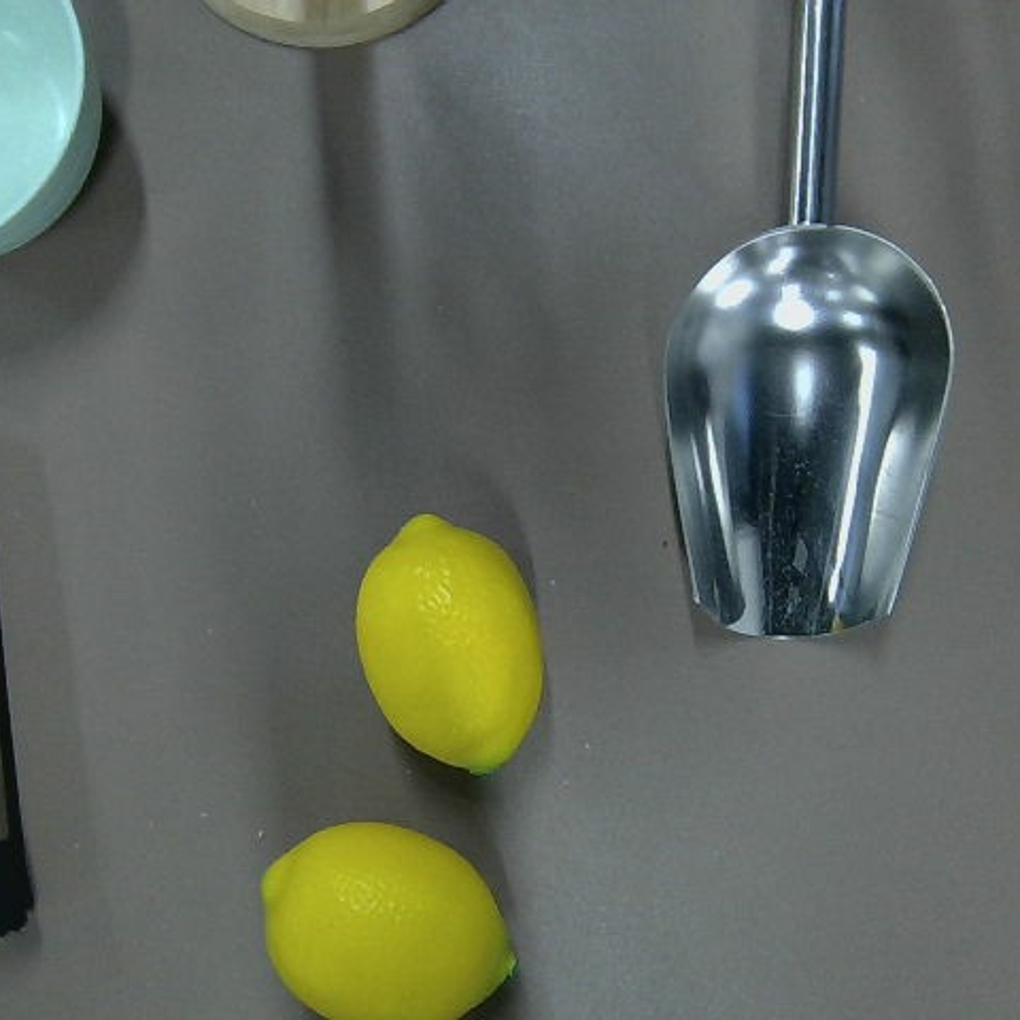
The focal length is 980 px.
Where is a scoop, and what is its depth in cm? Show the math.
Location: (808, 351)
Edge pixels: (678, 317), (946, 317)
Apparent span = 946 - 678 = 268 px
Real span: about 8.9 cm
Distance from the camera = focal length * real span / apparent span = 980 * 8.9 / 268 = 32.5 cm
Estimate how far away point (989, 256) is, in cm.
37.3
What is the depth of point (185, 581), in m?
0.40
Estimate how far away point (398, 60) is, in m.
0.41
